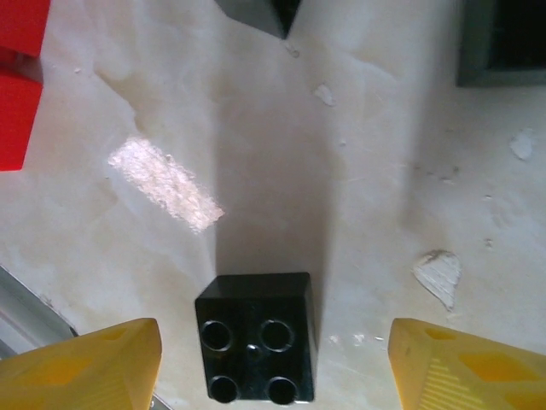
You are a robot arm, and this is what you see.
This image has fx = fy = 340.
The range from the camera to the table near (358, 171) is 98 mm.
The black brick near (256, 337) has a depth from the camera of 89 mm.
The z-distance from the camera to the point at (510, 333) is 97 mm.
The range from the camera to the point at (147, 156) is 109 mm.
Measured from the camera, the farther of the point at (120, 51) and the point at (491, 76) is the point at (120, 51).
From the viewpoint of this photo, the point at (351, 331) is 106 mm away.
